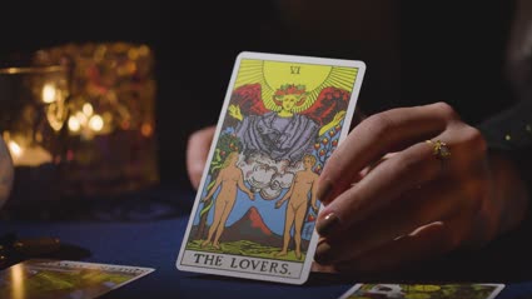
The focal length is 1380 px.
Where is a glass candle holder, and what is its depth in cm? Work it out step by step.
Location: (108, 116)
Opposite edges: (100, 43), (115, 193)
Span in pixels = sqrt((115 - 100)^2 + (193 - 43)^2) = 151 px
Actual span: about 10.3 cm
Depth = focal length * actual span / span in pixels = 1380 * 10.3 / 151 = 94.1 cm
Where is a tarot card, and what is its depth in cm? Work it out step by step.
Location: (269, 168)
Opposite edges: (229, 275), (309, 58)
Span in pixels = sqrt((309 - 229)^2 + (275 - 58)^2) = 231 px
Actual span: about 11.9 cm
Depth = focal length * actual span / span in pixels = 1380 * 11.9 / 231 = 71.1 cm
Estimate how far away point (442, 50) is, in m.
1.114
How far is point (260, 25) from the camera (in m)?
1.201
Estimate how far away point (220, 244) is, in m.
0.696
